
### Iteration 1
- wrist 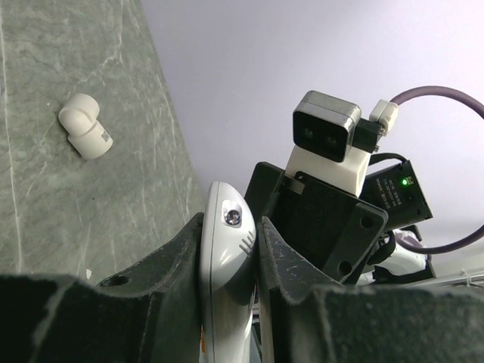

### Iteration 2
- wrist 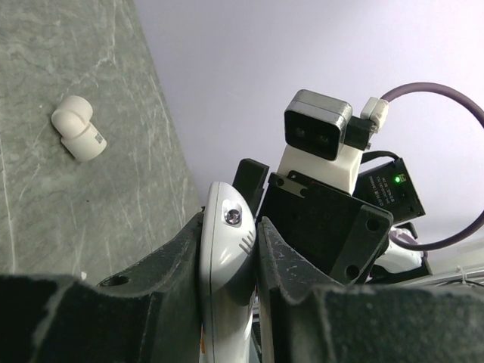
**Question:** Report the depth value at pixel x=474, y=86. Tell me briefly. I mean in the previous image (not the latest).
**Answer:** The camera is separated from pixel x=474, y=86 by 0.670m.

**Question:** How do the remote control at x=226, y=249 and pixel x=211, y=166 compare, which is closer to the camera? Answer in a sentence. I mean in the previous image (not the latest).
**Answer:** Depth-wise, of the remote control at x=226, y=249 and pixel x=211, y=166, the nearer is the remote control at x=226, y=249.

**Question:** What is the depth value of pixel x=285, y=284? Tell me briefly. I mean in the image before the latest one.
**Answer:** The camera's distance to pixel x=285, y=284 comes out to 0.075m.

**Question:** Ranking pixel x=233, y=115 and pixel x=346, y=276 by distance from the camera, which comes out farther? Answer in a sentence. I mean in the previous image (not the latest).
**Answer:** Given pixel x=233, y=115 and pixel x=346, y=276, the farther one from the lens is pixel x=233, y=115.

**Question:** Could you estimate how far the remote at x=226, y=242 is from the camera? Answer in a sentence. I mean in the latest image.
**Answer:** The picture puts the remote at x=226, y=242 at a depth of 0.108m.

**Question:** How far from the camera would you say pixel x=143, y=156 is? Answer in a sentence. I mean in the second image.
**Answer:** As far as I can tell, pixel x=143, y=156 is 0.540m from the camera.

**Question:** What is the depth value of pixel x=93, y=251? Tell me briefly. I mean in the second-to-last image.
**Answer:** Pixel x=93, y=251 sits 0.357m from the camera.

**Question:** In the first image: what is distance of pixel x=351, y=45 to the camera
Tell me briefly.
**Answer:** The depth of pixel x=351, y=45 is 0.667m.

